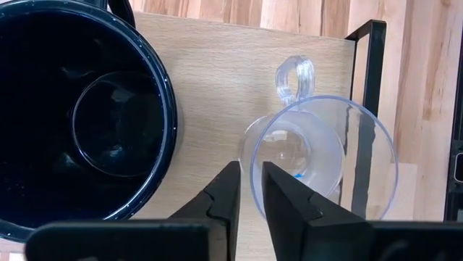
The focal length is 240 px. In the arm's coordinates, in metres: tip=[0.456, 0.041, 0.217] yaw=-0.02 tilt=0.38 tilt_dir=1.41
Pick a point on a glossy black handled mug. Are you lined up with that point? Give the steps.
Glossy black handled mug: at (90, 113)
Where the gripper would land: (240, 158)
Gap right in the image ≈ -0.117 m
Gap up in the image ≈ 0.037 m
Image right, in the arm's axes = (cos(yaw), sin(yaw)) = (cos(-0.02), sin(-0.02)) = (1.000, -0.020)
Image up, in the arm's axes = (-sin(yaw), cos(yaw)) = (0.020, 1.000)
Move = gap right · image right + gap up · image up = -0.117 · (1.000, -0.020) + 0.037 · (0.020, 1.000) = (-0.116, 0.039) m
Target = tip + move = (0.456, 0.041) + (-0.116, 0.039) = (0.340, 0.080) m
Length of the move = √((-0.116)² + 0.039²) = 0.122 m
Lined up (within 0.02 m)? 0.122 ≥ 0.02, so no
